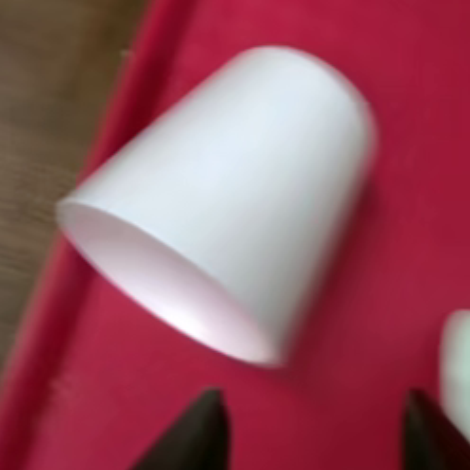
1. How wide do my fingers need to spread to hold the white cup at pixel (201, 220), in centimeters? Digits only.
6.6
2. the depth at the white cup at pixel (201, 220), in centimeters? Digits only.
15.7
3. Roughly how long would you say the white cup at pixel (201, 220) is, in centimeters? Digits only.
9.6
